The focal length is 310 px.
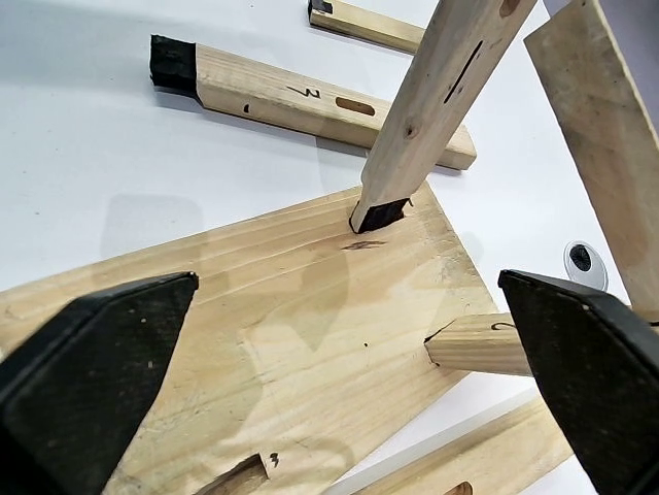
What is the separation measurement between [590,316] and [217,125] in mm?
223

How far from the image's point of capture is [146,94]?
0.20 meters

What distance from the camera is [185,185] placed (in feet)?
0.63

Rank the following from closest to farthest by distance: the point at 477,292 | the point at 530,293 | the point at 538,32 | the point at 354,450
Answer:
the point at 530,293 → the point at 538,32 → the point at 354,450 → the point at 477,292

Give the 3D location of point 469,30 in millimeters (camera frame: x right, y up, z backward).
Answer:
(44, 80, -108)

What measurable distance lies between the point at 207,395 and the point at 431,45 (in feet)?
0.56

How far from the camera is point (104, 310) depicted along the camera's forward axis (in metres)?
0.06

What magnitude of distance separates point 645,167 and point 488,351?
0.311 ft

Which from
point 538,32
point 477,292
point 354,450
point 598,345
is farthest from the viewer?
point 477,292

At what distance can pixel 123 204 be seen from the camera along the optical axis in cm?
17.5

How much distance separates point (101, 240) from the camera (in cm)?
16.6

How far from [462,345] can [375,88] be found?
230 mm

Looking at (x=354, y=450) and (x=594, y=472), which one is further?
(x=354, y=450)

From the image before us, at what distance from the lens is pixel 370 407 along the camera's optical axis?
16.6cm

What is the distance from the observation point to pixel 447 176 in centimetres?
27.3

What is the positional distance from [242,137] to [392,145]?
11.6cm

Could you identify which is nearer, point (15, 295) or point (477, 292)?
point (15, 295)

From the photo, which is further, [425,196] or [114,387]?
[425,196]

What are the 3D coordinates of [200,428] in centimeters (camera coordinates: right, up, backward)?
(-6.2, -7.3, -13.9)

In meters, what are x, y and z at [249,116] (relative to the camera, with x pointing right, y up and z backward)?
(-0.062, 0.101, -0.214)

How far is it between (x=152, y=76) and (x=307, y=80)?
0.10 meters

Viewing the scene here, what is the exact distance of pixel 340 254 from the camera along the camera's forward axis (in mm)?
185

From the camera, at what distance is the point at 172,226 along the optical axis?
18.1 centimetres
